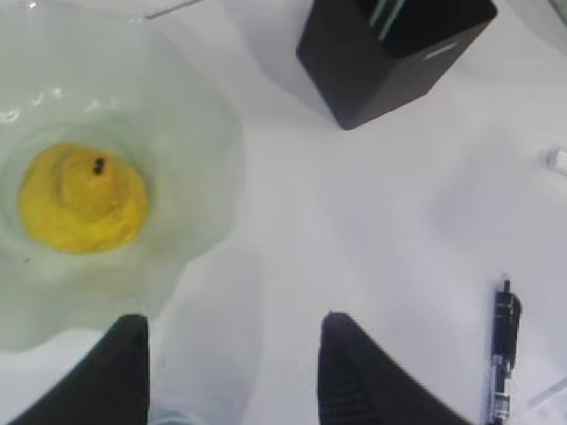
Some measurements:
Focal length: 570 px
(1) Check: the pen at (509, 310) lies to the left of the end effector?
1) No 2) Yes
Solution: 1
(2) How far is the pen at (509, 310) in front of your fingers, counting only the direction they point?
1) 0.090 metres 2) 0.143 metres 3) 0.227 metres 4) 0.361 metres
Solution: 3
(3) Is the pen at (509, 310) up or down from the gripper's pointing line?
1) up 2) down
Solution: 2
